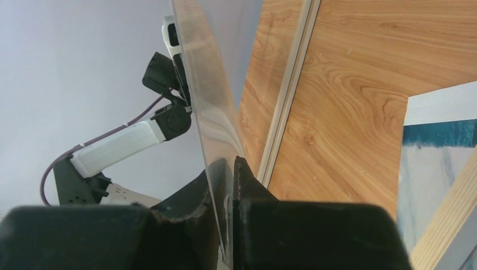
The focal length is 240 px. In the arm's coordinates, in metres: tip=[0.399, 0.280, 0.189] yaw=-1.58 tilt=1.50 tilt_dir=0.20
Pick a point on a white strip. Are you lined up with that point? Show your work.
White strip: pixel (448, 104)
Going straight down, the gripper lands at: (421, 184)
Offset right in the picture: about 0.043 m
Offset up in the picture: about 0.048 m
Picture right, in the arm's axes = (cos(yaw), sin(yaw)) = (cos(-1.58), sin(-1.58)) = (-0.009, -1.000)
Picture up, in the arm's axes = (-sin(yaw), cos(yaw)) = (1.000, -0.009)
Move = offset right * picture right + offset up * picture up = 0.043 * (-0.009, -1.000) + 0.048 * (1.000, -0.009) = (0.048, -0.043) m
Target = tip + move = (0.399, 0.280) + (0.048, -0.043) = (0.447, 0.237) m
Length of the move = sqrt(0.048^2 + (-0.043)^2) = 0.064 m
Lined up (within 0.02 m)? 0.064 >= 0.02, so no
